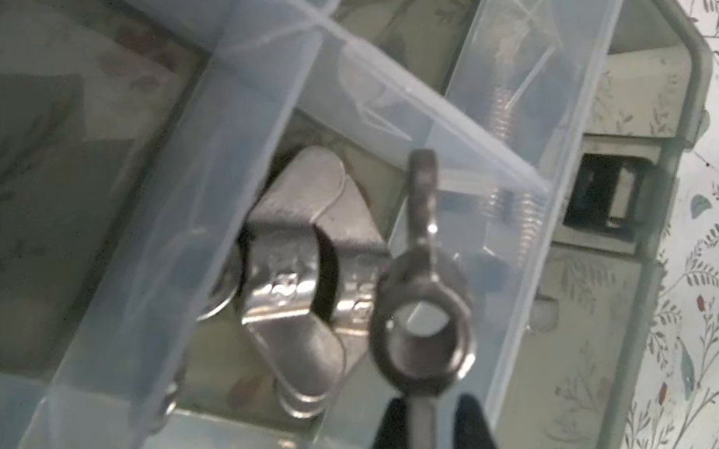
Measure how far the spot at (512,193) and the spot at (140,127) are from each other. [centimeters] That's roughly 8.5 cm.
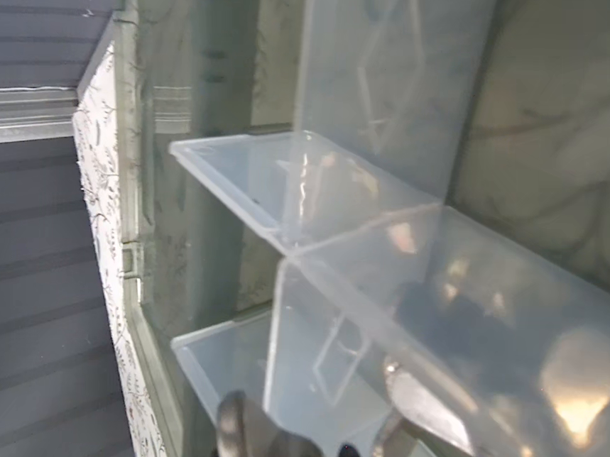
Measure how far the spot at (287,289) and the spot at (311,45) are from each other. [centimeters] That's roughly 4.9 cm.
